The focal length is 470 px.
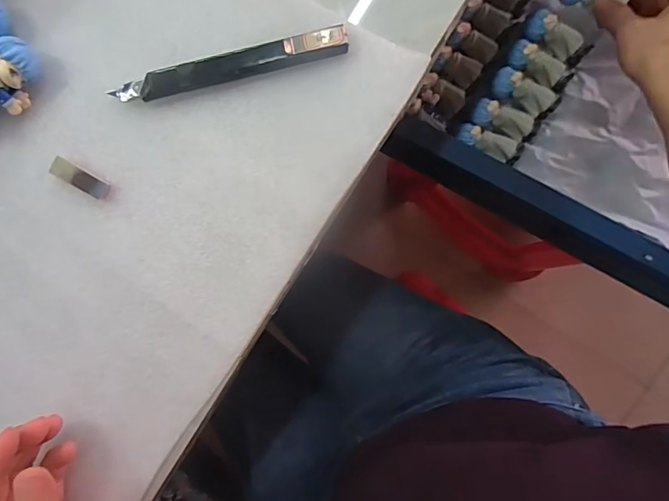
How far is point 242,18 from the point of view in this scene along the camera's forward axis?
0.877ft

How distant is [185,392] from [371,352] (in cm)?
25.1

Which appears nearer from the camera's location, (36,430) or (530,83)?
(36,430)

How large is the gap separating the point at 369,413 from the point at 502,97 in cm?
33.0

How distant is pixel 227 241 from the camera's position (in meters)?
0.265

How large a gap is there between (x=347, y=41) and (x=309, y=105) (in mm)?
40

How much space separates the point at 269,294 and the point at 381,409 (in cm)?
25.3

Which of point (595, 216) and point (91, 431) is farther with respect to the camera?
point (595, 216)

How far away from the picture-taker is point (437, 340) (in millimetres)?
471

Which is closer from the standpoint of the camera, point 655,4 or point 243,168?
point 243,168

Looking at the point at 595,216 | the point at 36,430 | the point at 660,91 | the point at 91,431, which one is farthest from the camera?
the point at 595,216

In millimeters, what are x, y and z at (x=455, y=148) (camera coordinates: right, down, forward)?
(103, -90, 427)

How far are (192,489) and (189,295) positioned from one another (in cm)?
87.9

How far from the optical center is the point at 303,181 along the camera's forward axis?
0.263 meters

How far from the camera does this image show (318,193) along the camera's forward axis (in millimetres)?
261

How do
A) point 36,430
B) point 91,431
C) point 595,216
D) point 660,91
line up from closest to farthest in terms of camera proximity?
point 36,430 → point 91,431 → point 660,91 → point 595,216

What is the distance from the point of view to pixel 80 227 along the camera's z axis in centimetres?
26.4

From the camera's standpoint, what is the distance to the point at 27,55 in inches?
9.78

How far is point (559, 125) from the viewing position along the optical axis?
0.478 metres

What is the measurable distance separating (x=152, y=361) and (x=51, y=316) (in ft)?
0.230

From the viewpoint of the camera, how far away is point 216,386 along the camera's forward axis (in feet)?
0.873

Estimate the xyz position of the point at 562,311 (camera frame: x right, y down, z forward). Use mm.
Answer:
(443, 119, 1009)

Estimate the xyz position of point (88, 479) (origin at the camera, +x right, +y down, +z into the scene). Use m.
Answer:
(-0.145, 0.135, 0.263)
